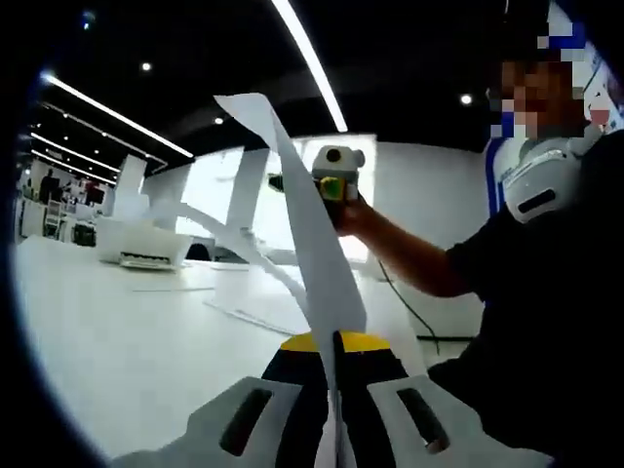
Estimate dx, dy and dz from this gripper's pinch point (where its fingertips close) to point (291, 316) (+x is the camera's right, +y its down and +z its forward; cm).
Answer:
(-8.3, 13.7, 32.0)

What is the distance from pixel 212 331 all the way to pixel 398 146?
277.4cm

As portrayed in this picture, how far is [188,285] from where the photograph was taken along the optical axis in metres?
0.50

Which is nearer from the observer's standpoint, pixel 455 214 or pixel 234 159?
pixel 455 214

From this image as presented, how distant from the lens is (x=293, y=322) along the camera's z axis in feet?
1.33

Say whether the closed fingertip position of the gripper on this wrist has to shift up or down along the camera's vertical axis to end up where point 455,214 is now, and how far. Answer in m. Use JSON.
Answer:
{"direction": "up", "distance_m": 0.288}

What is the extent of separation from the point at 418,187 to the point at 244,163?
9.389 feet

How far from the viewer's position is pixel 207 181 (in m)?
3.54

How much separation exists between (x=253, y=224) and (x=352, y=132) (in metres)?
2.04

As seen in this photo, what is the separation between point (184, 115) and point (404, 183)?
3.67 metres

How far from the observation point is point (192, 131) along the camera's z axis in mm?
2924

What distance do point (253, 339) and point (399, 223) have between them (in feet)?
7.31

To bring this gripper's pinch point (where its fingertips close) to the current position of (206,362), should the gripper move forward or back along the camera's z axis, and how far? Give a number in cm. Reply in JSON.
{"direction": "forward", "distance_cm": 5.3}

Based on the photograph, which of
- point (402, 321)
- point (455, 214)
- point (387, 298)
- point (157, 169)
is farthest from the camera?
point (157, 169)

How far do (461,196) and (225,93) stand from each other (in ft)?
11.22

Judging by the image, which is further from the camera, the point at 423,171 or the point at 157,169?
the point at 157,169

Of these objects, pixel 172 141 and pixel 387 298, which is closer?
pixel 387 298

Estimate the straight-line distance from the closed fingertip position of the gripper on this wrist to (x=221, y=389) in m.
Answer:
0.14

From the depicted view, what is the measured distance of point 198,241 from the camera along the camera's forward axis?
2.48m

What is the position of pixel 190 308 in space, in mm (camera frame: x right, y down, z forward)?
(-281, 150, 332)

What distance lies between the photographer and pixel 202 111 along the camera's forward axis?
2.43 metres

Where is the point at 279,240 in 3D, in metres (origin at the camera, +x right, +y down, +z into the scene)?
(-0.689, 0.071, 2.853)

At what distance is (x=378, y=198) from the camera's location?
2.41 meters

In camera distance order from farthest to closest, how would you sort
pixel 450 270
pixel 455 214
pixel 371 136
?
1. pixel 371 136
2. pixel 455 214
3. pixel 450 270

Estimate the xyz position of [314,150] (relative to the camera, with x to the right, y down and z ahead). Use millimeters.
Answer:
(-205, -1266, 2895)

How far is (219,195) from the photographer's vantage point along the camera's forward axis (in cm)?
334.2

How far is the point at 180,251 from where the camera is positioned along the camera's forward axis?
0.69 m
